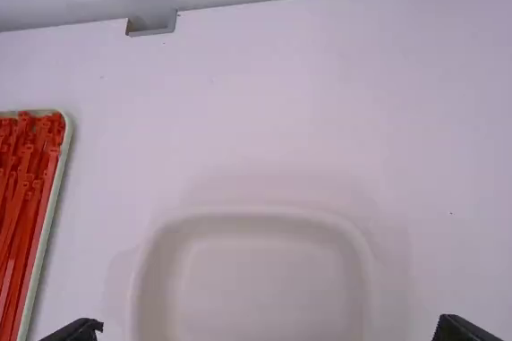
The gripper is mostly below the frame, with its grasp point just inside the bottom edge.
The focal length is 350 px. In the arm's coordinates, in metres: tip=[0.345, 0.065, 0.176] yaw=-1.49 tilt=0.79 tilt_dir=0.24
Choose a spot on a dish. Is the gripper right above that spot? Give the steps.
Dish: pixel (248, 224)
Where the gripper would land: (310, 329)
Offset right in the picture ≈ -0.048 m
Offset up in the picture ≈ 0.087 m
Picture right, in the arm's axes = (cos(yaw), sin(yaw)) = (cos(-1.49), sin(-1.49)) = (0.081, -0.997)
Picture up, in the arm's axes = (-sin(yaw), cos(yaw)) = (0.997, 0.081)
Move = offset right × picture right + offset up × picture up = -0.048 × (0.081, -0.997) + 0.087 × (0.997, 0.081) = (0.083, 0.055) m
Target = tip + move = (0.345, 0.065) + (0.083, 0.055) = (0.428, 0.120) m
Distance to move = √(0.083² + 0.055²) = 0.100 m
Lined up (within 0.02 m)? 0.100 ≥ 0.02, so no
